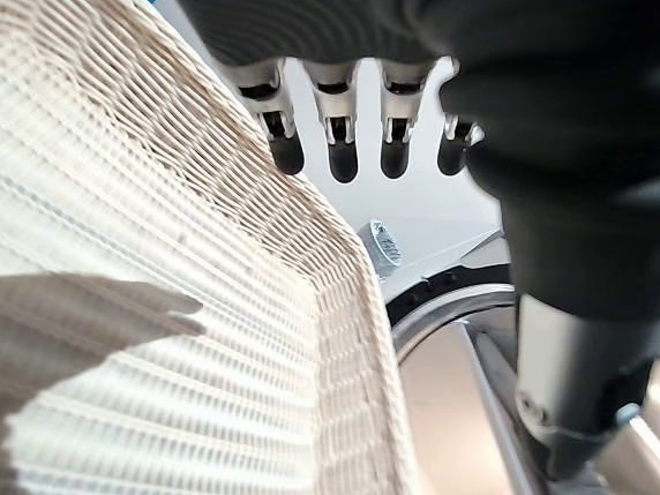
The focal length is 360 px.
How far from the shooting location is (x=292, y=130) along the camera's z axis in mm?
145

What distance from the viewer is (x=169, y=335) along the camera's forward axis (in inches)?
8.09

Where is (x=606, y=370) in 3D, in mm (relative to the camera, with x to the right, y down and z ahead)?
(50, 22, 62)

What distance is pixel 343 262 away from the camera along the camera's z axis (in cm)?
36.3

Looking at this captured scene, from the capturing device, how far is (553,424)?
7.4cm

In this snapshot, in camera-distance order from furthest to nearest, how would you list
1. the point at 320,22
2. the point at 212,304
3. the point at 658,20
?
1. the point at 212,304
2. the point at 320,22
3. the point at 658,20

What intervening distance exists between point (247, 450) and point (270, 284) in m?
0.132

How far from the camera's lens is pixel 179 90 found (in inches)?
10.07

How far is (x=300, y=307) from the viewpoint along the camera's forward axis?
32.6 cm

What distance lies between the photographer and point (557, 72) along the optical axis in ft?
0.147

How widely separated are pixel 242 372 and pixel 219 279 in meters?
0.067

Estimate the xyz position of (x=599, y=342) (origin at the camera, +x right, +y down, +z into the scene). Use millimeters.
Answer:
(46, 16, 59)

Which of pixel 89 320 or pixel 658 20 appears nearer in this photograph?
pixel 658 20

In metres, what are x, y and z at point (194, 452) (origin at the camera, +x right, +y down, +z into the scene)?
(-0.070, 0.106, 0.183)

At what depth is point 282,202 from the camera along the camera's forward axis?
31.9 cm

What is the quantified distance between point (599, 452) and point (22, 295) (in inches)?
8.27

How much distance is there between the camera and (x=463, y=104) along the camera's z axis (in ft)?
0.203

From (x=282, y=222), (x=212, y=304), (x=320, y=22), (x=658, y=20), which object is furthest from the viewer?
(x=282, y=222)

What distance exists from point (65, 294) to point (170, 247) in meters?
0.072

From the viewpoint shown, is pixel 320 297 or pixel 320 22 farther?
pixel 320 297

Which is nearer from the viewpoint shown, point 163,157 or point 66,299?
point 66,299

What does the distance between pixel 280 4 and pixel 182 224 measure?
207 mm

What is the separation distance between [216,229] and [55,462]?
0.176 m
